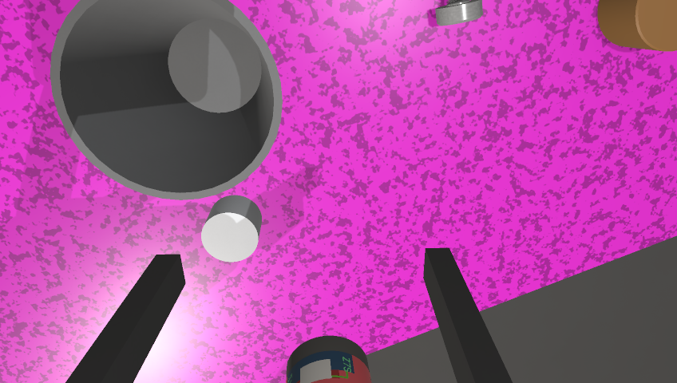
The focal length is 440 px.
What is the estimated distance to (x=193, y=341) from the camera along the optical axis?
11.87 inches

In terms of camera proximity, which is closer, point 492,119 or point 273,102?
point 273,102

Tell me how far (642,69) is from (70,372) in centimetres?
41.6

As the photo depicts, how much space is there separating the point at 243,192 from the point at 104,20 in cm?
12.7

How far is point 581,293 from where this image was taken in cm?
31.2

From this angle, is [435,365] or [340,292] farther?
[435,365]

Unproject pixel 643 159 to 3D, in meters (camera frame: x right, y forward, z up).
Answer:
(0.191, 0.274, 0.020)

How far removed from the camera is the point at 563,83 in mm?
251

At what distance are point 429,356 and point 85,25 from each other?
294 mm

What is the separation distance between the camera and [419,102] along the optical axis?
0.249 meters

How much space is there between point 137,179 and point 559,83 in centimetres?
22.8

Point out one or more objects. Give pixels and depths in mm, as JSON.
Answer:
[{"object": "cup", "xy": [167, 93], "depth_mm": 221}, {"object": "cylinder", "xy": [232, 228], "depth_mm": 243}]

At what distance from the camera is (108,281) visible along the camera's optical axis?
278 millimetres

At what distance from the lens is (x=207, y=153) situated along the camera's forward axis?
0.635 ft

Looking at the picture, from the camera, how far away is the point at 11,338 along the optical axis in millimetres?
289

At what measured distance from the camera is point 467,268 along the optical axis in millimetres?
295

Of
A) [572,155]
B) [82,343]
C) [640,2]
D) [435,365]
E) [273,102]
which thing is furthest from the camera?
[435,365]

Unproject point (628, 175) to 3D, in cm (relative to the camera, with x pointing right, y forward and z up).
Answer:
(18.5, 27.7, 1.0)
